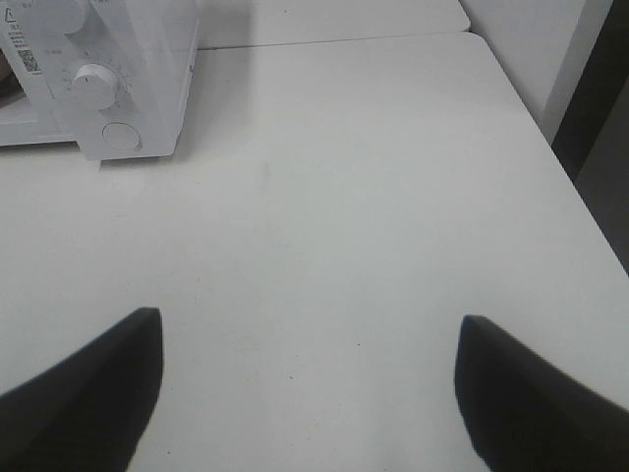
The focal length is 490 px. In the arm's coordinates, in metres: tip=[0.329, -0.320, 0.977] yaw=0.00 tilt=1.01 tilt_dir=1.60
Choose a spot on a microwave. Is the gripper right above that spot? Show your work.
Microwave: at (96, 71)
Going straight down, the gripper lands: below the picture
Offset right in the picture ≈ -0.191 m
Offset up in the picture ≈ 0.318 m
Picture right, in the arm's axes = (cos(yaw), sin(yaw)) = (cos(0.00), sin(0.00)) = (1.000, 0.000)
Picture up, in the arm's axes = (-sin(yaw), cos(yaw)) = (0.000, 1.000)
Move = offset right × picture right + offset up × picture up = -0.191 × (1.000, 0.000) + 0.318 × (0.000, 1.000) = (-0.191, 0.318) m
Goal = tip + move = (0.329, -0.320) + (-0.191, 0.318) = (0.138, -0.002) m
Distance to move = √((-0.191)² + 0.318²) = 0.371 m
Lined up (within 0.02 m)? 0.371 ≥ 0.02, so no
